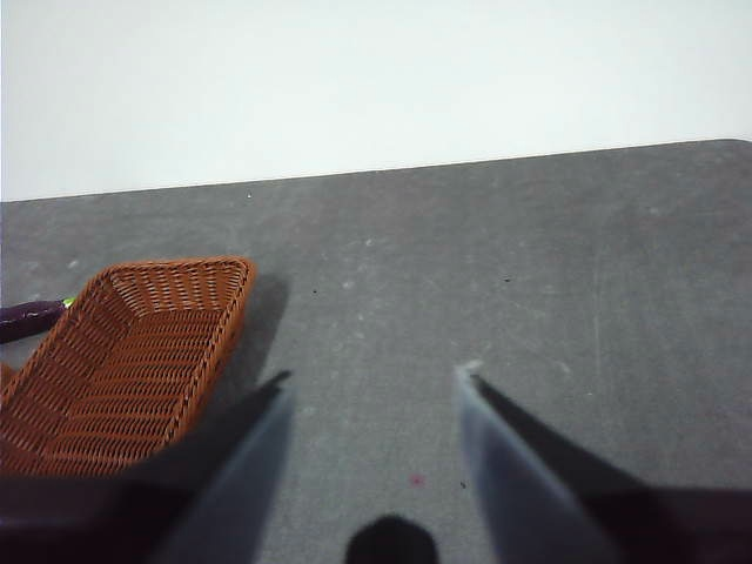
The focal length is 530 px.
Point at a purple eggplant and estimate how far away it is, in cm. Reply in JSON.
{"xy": [25, 320], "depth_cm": 60.7}
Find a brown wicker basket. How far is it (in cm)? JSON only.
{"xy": [115, 384], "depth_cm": 54.2}
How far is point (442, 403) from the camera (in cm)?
47.2
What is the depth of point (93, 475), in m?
0.464
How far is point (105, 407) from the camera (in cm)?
51.8
